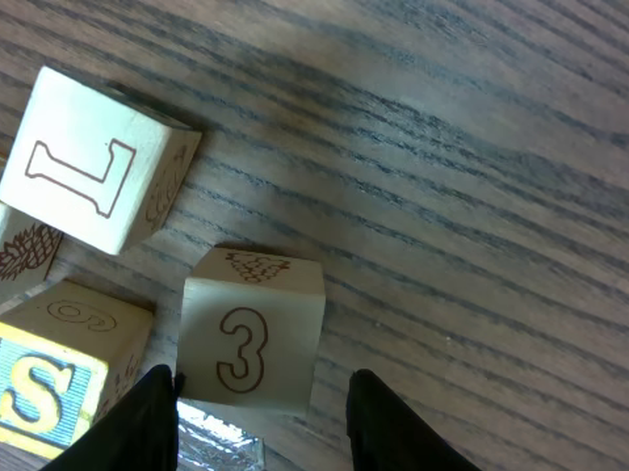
Current distance from fingertips to the white cube at pixel (100, 156)? [cm] Roughly is fine. Reply in plain English.
=> roughly 6 cm
How far are the gripper fingertips from the yellow-faced cube at pixel (59, 354)? [cm] Roughly is fine. Reply in plain English.
=> My estimate: 5 cm.
